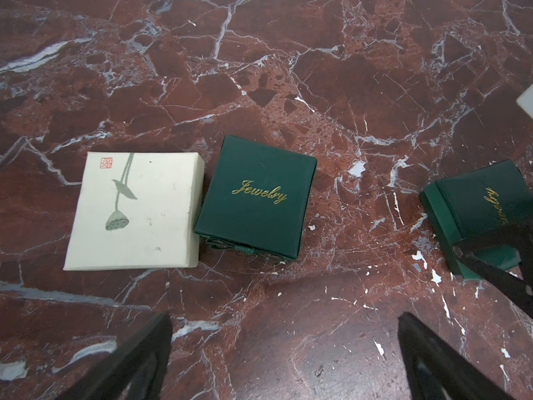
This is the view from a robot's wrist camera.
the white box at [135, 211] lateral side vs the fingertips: Left.
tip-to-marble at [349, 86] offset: Right by 7 centimeters / up by 8 centimeters / forward by 23 centimeters.
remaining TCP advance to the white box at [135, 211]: 9 centimeters.
